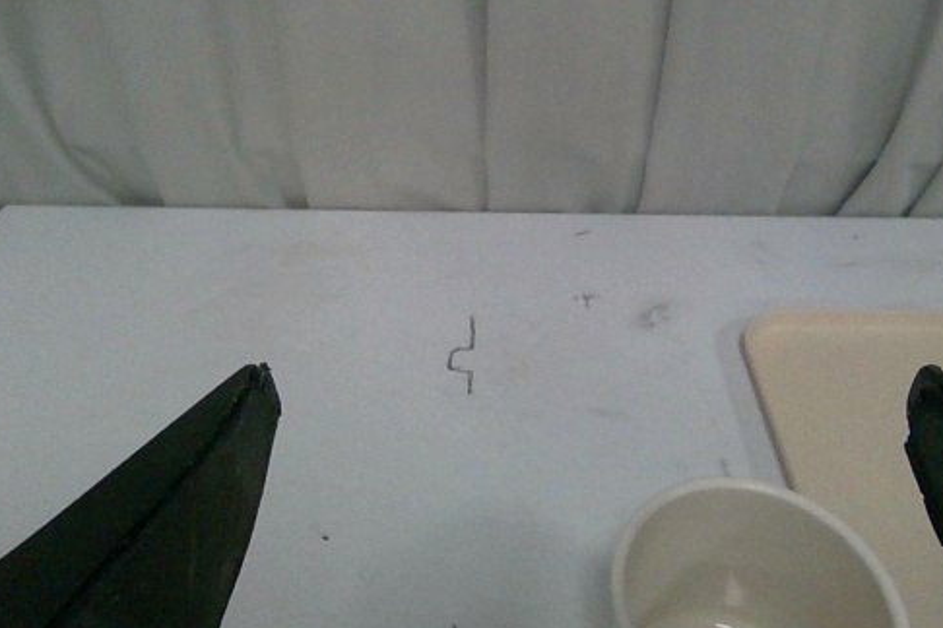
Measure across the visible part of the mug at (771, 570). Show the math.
Actual size ≈ 9.8 cm
Opposite edges: (612, 570), (885, 570)
Size in the image = 885 − 612 = 273 px
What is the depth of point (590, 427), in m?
0.434
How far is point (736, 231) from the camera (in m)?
0.608
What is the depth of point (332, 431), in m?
0.431
